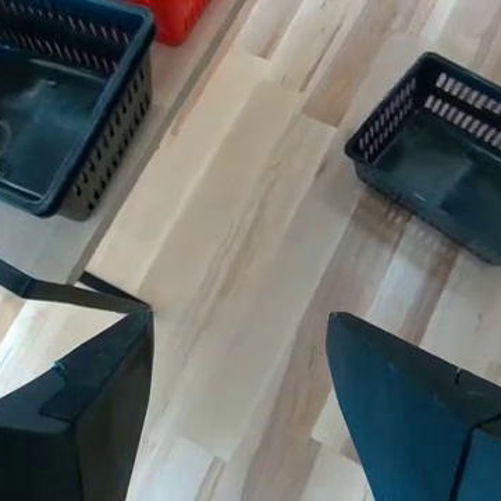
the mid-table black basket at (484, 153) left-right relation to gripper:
right
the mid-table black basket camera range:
37.8 cm
